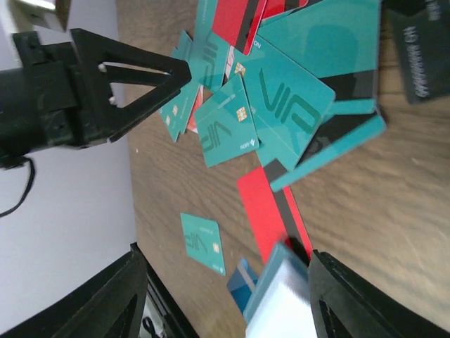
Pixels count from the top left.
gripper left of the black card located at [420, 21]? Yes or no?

yes

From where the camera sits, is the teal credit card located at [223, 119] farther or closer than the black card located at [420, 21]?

farther

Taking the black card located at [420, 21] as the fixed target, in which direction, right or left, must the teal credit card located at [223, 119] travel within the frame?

right

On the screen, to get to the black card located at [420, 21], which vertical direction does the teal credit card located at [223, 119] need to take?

up

